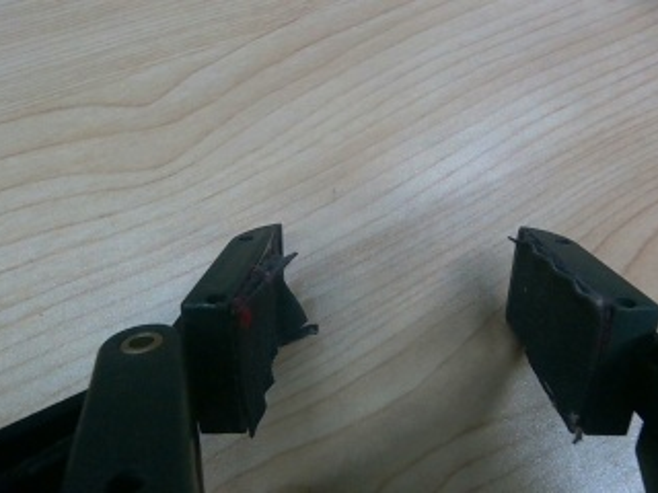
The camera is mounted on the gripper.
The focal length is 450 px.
Out of the surface at x=552, y=167 and the surface at x=628, y=333, the one further from the camera is the surface at x=552, y=167.
The surface at x=356, y=331 has a depth from the camera of 10.7 centimeters.
The surface at x=243, y=364 appears at a camera distance of 7.1 centimeters.
